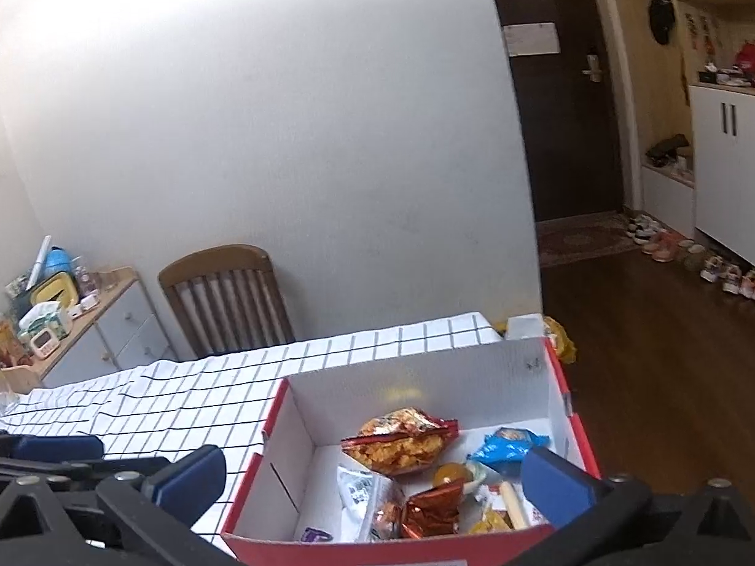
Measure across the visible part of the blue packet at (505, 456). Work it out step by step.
True span ≈ 4.6 cm
Edge pixels: (498, 472), (519, 428)
Span in the image = √((519 − 498)² + (472 − 428)²) = 49 px
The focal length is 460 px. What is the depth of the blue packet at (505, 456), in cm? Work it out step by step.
Distance from the camera = focal length × true span / span in the image = 460 × 4.6 / 49 = 43.2 cm
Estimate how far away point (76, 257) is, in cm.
129.8
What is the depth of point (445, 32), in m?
1.014
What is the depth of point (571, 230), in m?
2.665
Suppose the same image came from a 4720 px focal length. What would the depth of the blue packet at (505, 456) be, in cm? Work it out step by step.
Distance from the camera = focal length × true span / span in the image = 4720 × 4.6 / 49 = 443.1 cm
